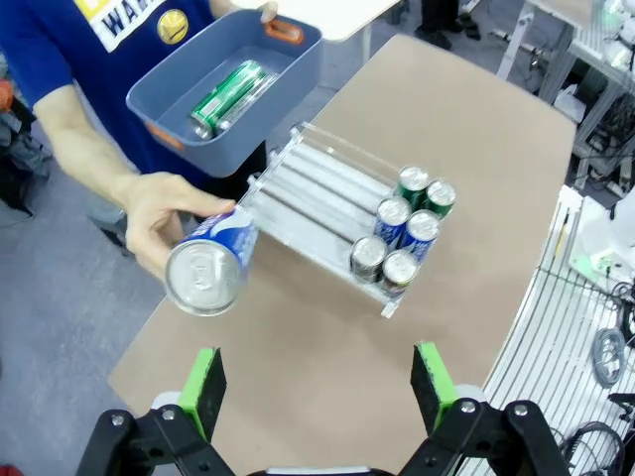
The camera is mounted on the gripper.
I need to know: is the surface at 496,81 nearer the camera than the surface at 60,209 is? Yes or no?
Yes.
I need the actual distance from the surface at 347,182 to the surface at 496,81, not the on-screen one. Give it in centimetres.
About 55.7 centimetres.
distance from camera to the surface at 491,257 in centimetres?
About 66.0 centimetres.
